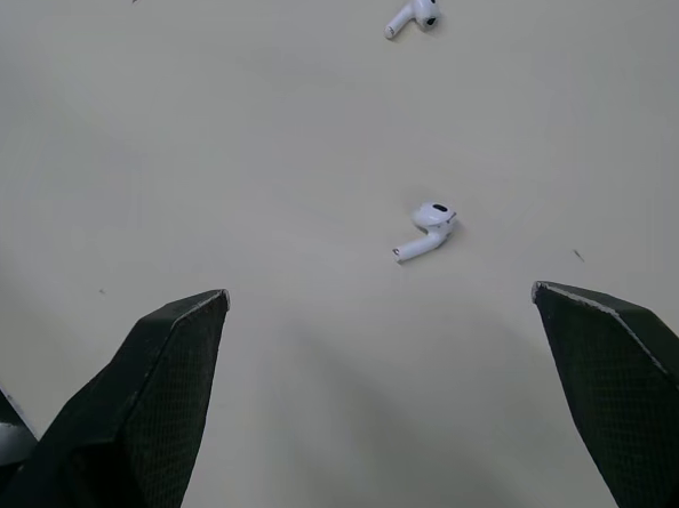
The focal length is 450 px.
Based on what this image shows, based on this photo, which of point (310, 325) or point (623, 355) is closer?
point (623, 355)

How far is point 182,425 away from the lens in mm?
74

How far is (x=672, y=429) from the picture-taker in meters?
0.060

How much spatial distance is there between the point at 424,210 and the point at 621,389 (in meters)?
0.116

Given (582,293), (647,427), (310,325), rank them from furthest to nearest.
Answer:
(310,325)
(582,293)
(647,427)

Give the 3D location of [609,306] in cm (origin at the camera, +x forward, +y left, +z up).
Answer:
(7.7, -4.7, -0.9)

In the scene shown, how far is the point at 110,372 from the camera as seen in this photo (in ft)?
0.213

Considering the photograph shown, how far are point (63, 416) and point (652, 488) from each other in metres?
0.084

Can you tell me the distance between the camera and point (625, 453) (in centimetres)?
7.0

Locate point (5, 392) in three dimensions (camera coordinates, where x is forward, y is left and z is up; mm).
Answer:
(182, 136, -56)

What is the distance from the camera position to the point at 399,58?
0.214 meters

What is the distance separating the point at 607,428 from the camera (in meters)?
0.075

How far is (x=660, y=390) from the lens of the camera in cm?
6.3

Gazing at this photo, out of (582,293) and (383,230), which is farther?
(383,230)

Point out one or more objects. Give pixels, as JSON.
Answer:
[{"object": "bare table", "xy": [208, 119]}]

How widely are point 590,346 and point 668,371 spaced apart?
1.8 cm

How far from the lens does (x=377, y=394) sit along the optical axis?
0.475 feet
